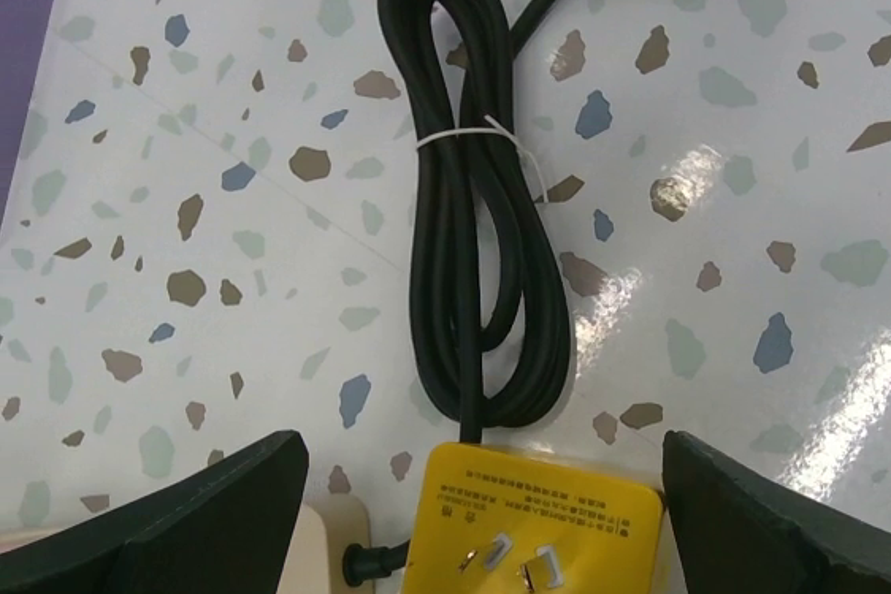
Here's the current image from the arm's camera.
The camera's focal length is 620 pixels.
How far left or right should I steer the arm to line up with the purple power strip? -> left: 212 millimeters
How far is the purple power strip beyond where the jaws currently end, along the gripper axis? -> 219 millimeters
